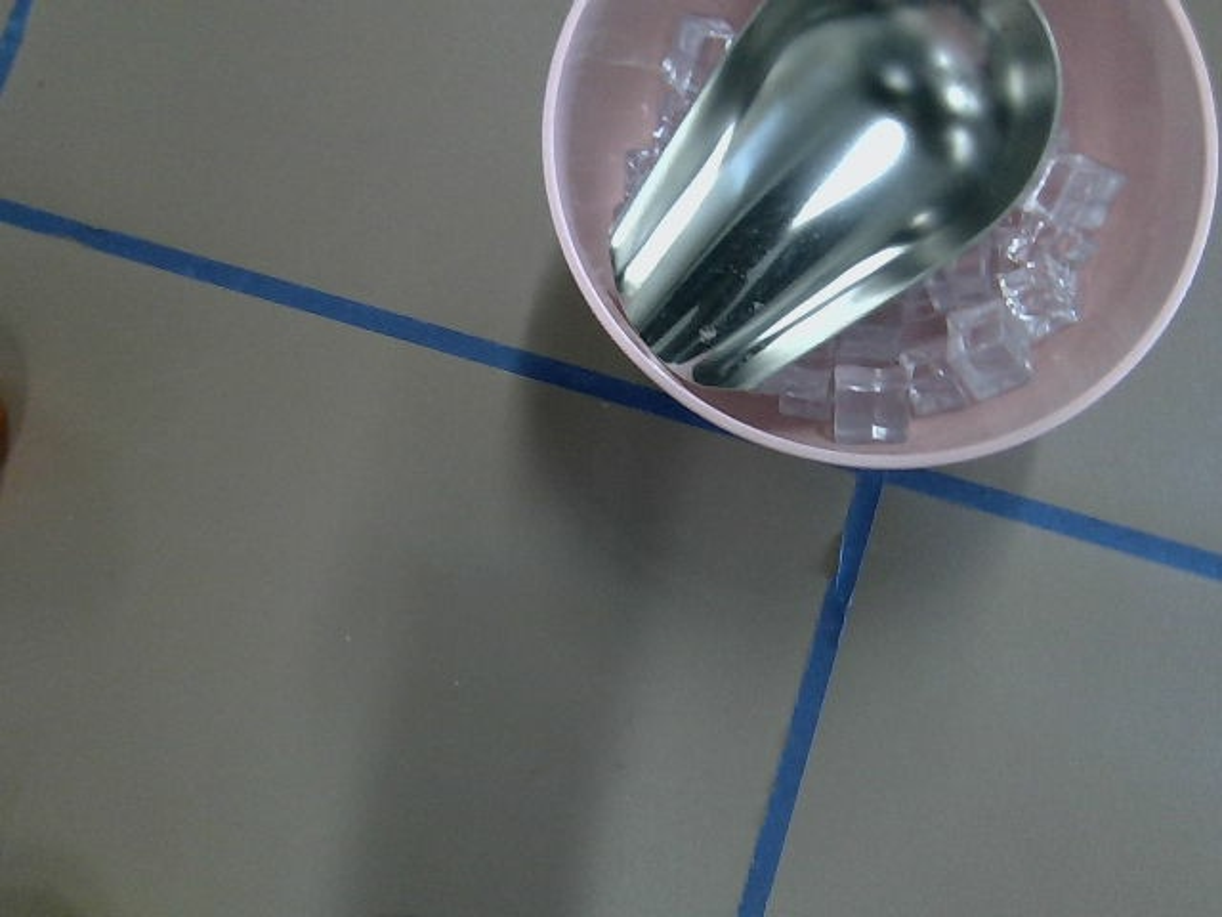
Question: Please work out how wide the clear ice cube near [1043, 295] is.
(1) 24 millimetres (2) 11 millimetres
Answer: (1)

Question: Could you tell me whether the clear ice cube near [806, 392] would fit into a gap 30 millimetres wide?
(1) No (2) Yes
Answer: (2)

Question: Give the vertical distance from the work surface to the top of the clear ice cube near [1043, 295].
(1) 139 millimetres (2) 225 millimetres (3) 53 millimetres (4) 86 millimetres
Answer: (3)

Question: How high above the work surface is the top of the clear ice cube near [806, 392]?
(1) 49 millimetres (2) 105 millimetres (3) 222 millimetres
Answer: (1)

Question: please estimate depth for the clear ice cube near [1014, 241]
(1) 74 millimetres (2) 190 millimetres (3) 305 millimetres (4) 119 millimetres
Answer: (3)

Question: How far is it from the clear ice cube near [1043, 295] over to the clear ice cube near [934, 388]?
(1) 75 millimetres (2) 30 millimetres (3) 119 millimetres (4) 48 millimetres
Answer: (4)

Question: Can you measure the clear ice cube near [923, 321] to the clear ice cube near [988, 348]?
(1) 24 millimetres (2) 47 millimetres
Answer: (1)

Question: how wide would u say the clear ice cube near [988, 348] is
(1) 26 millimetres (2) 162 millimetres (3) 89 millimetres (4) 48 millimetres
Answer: (1)

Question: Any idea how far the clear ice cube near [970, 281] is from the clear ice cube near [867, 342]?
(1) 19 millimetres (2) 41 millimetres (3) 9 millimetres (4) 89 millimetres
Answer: (2)

